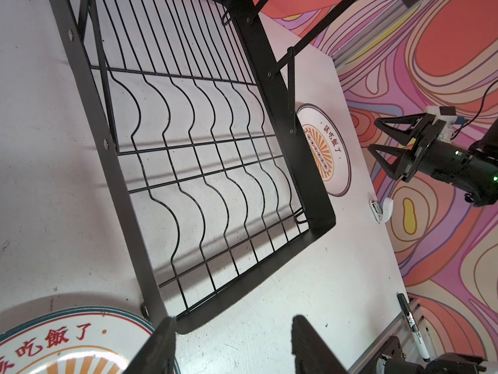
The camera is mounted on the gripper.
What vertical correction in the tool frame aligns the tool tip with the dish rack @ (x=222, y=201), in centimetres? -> 4.6cm down
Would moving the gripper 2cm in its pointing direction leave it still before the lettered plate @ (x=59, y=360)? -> Yes
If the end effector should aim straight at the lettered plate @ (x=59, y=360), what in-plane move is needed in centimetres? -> 13.3cm to the left, then 9.2cm down
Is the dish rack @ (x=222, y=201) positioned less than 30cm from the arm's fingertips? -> Yes
